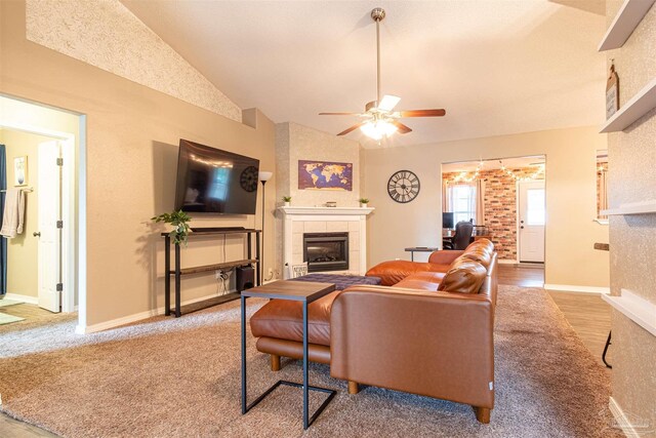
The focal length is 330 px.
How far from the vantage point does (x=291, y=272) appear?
5.62 m

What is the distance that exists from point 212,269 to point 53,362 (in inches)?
71.2

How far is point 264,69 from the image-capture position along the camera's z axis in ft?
14.5

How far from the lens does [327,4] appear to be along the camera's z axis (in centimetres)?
323

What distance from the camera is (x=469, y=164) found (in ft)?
25.9

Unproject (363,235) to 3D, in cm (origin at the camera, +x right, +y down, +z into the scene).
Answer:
(67, 31, 632)

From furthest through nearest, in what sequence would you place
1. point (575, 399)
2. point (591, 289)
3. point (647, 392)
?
point (591, 289)
point (575, 399)
point (647, 392)

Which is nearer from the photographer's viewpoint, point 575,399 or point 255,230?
point 575,399

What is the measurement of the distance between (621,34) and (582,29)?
2.23 m

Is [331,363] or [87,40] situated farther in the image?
[87,40]

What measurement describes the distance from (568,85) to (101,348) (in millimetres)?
5818

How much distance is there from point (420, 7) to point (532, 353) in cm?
317

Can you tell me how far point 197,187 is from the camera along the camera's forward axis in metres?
4.15

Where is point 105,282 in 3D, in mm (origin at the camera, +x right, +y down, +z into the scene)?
(-2258, 644, 3369)

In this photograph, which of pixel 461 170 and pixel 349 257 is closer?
pixel 349 257

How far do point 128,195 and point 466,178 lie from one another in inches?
320

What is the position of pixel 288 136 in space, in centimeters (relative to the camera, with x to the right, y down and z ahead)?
(-68, -142, 575)

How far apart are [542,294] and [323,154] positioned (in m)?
4.10

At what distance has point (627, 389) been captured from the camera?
1.63 meters

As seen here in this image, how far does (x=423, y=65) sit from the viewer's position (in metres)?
4.04

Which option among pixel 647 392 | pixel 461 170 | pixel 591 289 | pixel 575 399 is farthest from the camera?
pixel 461 170

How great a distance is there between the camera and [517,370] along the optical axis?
2.32 m

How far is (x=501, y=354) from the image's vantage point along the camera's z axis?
2613mm
